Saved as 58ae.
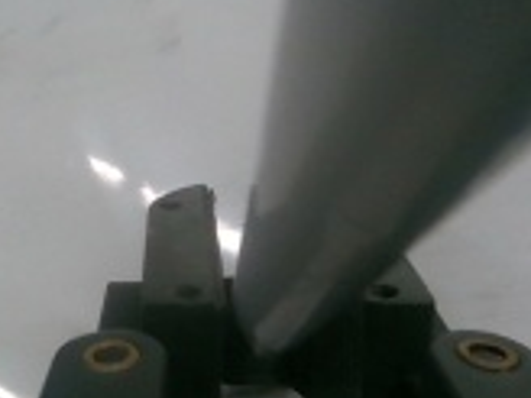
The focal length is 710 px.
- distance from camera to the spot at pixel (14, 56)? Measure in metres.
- 0.147 metres
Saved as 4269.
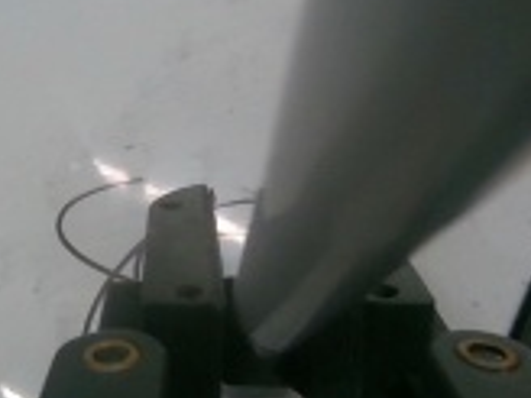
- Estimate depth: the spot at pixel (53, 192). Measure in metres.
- 0.136 metres
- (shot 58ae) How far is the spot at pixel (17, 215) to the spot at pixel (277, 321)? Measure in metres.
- 0.073 metres
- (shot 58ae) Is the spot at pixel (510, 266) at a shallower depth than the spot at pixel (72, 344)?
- No
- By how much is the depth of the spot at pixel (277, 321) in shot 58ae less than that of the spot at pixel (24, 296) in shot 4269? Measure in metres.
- 0.046 metres
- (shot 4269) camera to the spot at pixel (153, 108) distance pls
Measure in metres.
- 0.136 metres
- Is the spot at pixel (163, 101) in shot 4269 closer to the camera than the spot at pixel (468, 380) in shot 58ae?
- No
